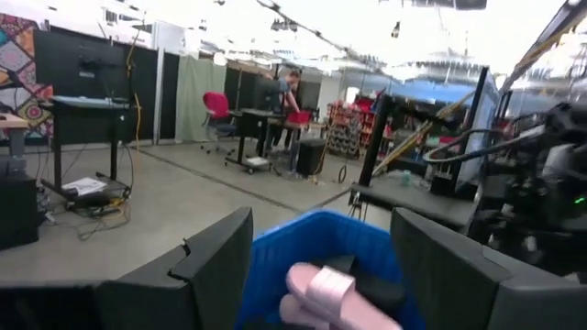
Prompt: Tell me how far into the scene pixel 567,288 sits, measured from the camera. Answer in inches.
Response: 1.9

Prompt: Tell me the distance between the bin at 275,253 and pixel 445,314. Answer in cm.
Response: 57.3

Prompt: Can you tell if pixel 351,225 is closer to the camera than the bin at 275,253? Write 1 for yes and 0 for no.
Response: 0

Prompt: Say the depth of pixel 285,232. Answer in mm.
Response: 649

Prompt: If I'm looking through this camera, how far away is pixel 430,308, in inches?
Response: 3.2

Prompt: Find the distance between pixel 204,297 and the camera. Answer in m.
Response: 0.063

